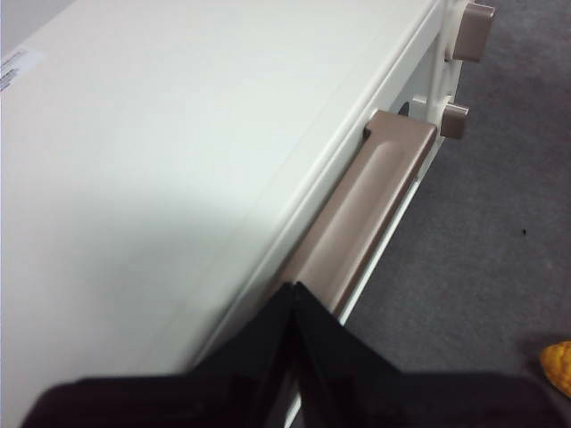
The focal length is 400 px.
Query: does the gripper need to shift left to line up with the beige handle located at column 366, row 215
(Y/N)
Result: N.
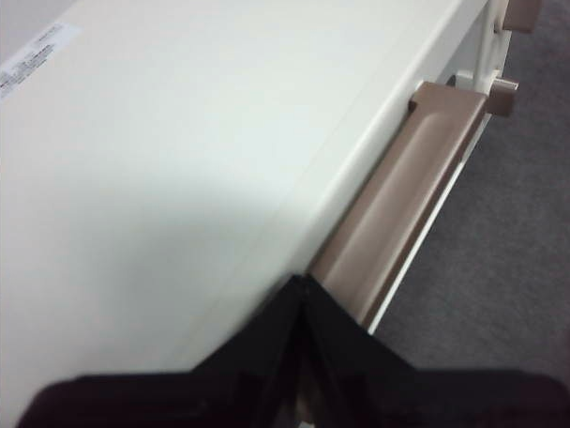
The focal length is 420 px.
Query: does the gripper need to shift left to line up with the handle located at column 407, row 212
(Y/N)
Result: N.
